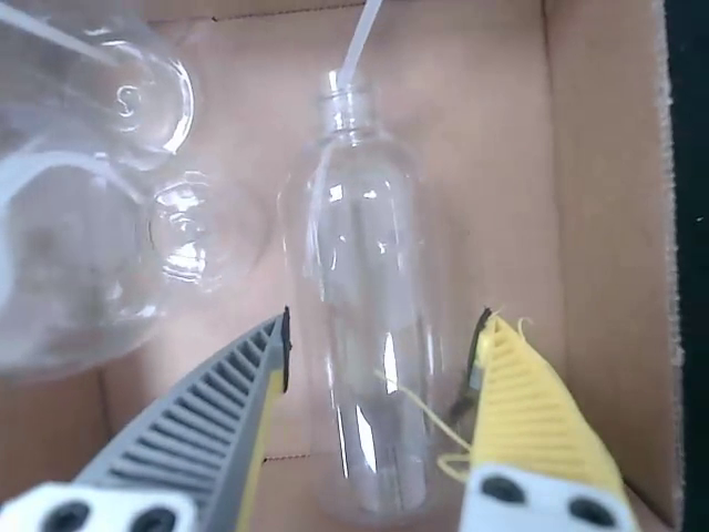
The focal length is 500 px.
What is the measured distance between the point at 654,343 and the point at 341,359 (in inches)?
3.19

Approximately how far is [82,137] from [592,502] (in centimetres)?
15.9

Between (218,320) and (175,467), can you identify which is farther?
(218,320)

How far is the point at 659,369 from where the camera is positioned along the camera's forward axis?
11.3cm

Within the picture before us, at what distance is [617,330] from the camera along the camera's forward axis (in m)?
0.128

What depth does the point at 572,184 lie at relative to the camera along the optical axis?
0.145 m

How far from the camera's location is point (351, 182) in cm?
15.4

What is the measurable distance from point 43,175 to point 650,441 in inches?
7.00

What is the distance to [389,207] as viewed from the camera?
0.498 feet

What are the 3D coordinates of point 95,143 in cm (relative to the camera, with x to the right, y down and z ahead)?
(-7.6, -3.6, 15.6)

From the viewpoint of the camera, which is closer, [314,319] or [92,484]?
[92,484]

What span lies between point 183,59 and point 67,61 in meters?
0.034

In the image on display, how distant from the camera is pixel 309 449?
0.537 feet

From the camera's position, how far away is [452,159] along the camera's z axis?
6.16 inches

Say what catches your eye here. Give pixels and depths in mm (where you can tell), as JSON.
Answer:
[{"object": "box floor", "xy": [494, 166], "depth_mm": 155}, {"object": "clear bottle", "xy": [365, 278]}]

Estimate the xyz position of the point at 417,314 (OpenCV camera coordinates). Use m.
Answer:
(0.023, 0.017, 0.152)

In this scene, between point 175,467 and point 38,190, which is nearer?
point 175,467

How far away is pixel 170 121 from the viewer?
157 millimetres
